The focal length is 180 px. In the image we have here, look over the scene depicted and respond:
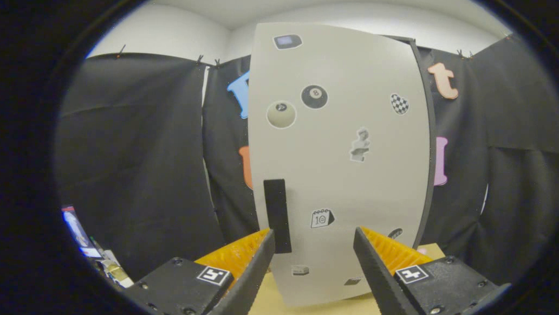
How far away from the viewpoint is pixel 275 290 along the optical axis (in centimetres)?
52.7

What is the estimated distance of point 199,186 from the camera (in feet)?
3.266

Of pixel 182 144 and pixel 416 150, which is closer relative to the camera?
pixel 416 150

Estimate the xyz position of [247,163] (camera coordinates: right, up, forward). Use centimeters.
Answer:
(-18.6, -3.8, 102.8)

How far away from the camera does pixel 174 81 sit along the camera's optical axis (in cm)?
85.1

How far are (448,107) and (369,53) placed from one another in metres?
0.761

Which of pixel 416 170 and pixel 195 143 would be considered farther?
pixel 195 143

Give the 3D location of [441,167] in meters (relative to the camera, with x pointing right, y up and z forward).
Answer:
(0.783, -0.042, 0.598)

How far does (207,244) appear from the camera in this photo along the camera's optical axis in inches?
37.80

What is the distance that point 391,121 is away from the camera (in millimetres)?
250

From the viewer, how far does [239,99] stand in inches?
40.18

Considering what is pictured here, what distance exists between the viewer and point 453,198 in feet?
1.875

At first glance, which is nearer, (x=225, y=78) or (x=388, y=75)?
(x=388, y=75)

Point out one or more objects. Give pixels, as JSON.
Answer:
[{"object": "dark vertical handle", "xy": [277, 214]}, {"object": "pale ball", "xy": [280, 114]}, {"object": "dark-screen sticker", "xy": [287, 42]}, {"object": "calendar sticker", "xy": [322, 217]}, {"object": "black eight ball", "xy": [314, 96]}, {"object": "shoe cabinet door", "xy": [336, 160]}]

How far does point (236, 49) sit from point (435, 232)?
6.591ft

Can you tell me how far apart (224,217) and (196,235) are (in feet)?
0.803

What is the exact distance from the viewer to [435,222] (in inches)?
24.39

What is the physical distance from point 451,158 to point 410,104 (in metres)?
0.700
